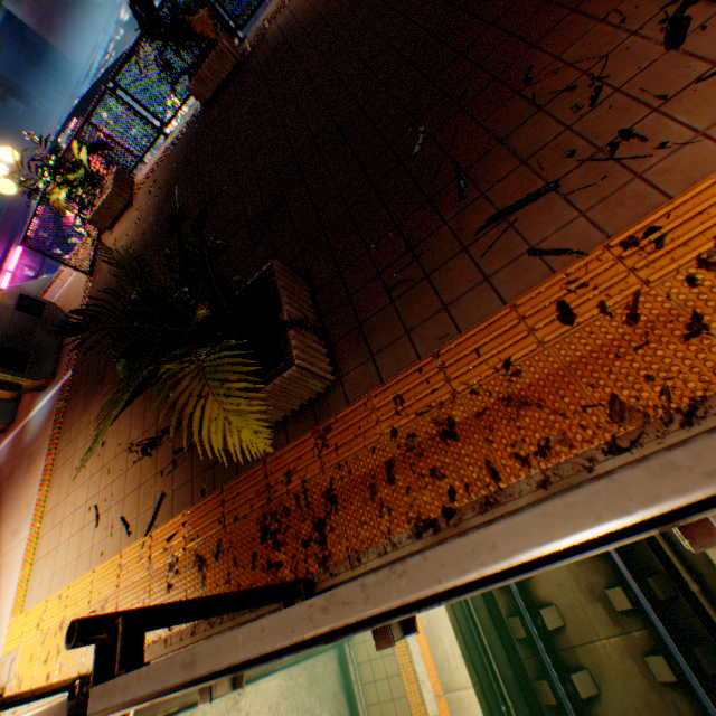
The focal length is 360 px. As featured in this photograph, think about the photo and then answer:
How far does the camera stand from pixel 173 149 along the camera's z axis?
736 cm

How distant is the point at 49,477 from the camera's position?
510cm

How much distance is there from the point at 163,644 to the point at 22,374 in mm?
5980

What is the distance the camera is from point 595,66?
219 cm

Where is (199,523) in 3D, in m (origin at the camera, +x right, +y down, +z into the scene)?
(-1.27, 1.33, 2.88)

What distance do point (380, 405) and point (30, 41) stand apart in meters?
76.0

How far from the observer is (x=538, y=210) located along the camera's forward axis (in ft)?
6.84

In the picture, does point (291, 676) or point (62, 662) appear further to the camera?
point (291, 676)

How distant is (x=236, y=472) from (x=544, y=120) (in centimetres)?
329

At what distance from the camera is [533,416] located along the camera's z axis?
172 centimetres

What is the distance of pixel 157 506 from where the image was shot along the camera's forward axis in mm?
3324

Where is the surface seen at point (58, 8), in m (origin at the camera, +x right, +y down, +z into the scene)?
(-27.93, -32.62, 33.41)

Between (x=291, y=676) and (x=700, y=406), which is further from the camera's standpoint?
(x=291, y=676)

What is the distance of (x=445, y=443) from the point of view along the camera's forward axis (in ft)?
6.31

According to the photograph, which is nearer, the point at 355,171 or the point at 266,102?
the point at 355,171

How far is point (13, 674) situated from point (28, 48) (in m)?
73.4

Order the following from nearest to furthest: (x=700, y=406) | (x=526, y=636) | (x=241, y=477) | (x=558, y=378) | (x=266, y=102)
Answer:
(x=700, y=406) → (x=558, y=378) → (x=241, y=477) → (x=266, y=102) → (x=526, y=636)

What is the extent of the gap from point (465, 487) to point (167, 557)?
2.61 metres

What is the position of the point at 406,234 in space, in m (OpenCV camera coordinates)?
(0.36, -0.91, 2.64)

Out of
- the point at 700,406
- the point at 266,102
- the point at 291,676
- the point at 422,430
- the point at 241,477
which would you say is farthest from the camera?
the point at 291,676

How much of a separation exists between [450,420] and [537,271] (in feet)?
3.11

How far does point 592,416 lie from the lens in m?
1.58

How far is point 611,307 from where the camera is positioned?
1686 mm
